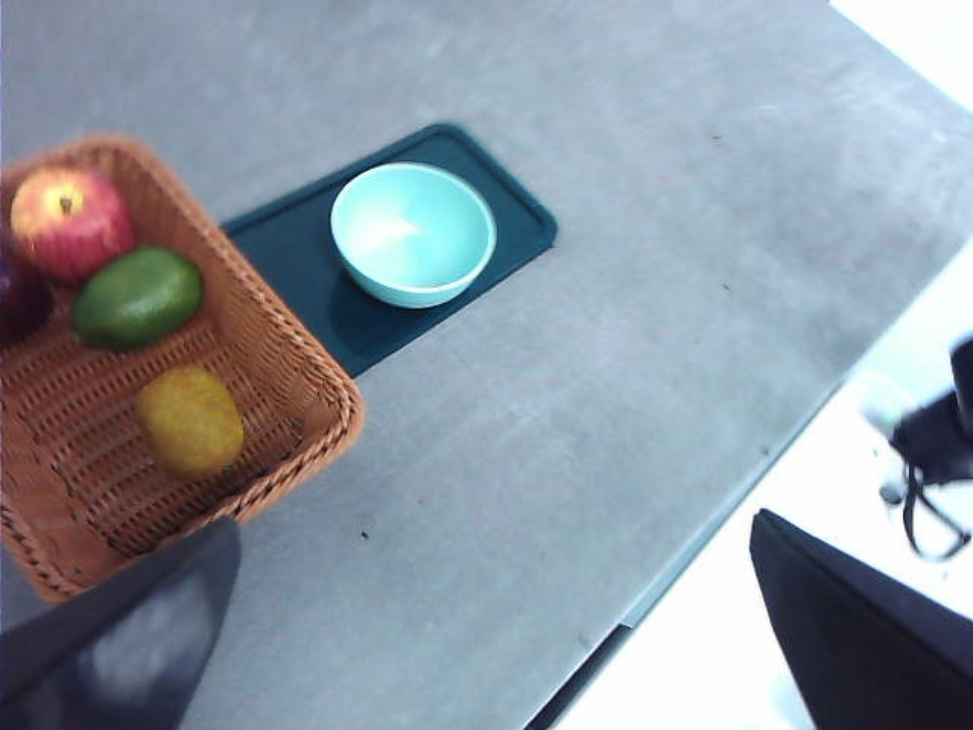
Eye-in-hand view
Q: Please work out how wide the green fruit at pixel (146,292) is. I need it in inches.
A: 2 in
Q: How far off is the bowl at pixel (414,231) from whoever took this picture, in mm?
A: 571 mm
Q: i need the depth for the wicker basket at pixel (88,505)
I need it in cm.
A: 42 cm
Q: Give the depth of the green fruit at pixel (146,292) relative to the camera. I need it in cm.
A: 44 cm
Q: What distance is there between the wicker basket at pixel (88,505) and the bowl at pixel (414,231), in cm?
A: 30 cm
